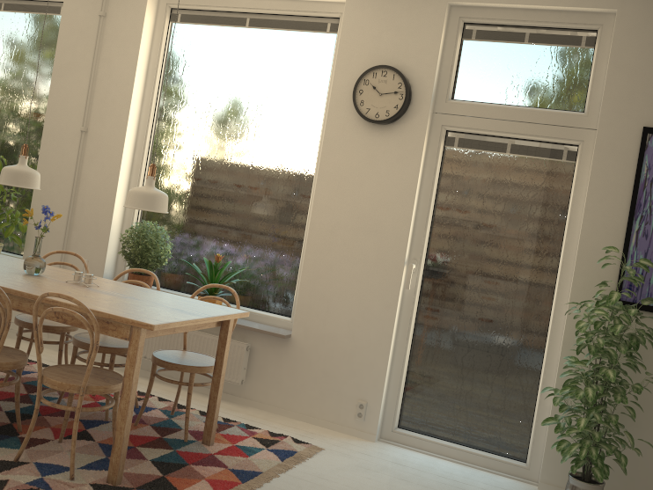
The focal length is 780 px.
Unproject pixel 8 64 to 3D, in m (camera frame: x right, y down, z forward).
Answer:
(-2.61, -1.48, 6.29)

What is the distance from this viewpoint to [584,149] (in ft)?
14.8

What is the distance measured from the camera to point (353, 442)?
4791mm

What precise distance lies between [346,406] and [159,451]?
1341 millimetres

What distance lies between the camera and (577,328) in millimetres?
3956

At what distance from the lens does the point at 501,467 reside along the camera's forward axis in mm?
4671

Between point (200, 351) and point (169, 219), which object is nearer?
point (200, 351)

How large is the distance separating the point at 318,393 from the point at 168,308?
148 cm

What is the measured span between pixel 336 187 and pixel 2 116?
10.2 ft

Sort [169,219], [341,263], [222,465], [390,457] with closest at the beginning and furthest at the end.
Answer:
[222,465], [390,457], [341,263], [169,219]

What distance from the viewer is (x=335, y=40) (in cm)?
521

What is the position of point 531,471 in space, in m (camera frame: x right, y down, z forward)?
(1.18, 1.31, 4.61)

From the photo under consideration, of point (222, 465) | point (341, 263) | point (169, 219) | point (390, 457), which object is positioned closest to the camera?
point (222, 465)

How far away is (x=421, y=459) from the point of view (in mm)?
4687

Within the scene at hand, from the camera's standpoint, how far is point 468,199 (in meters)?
4.80

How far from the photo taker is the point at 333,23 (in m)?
5.21

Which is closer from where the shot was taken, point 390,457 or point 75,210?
point 390,457

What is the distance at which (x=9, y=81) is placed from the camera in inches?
247

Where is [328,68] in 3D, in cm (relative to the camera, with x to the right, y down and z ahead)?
(1, -119, 522)

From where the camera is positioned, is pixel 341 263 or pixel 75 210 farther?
pixel 75 210

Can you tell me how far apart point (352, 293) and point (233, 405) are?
3.61 feet

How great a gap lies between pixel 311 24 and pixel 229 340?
231 centimetres

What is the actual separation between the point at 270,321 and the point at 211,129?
1438 mm
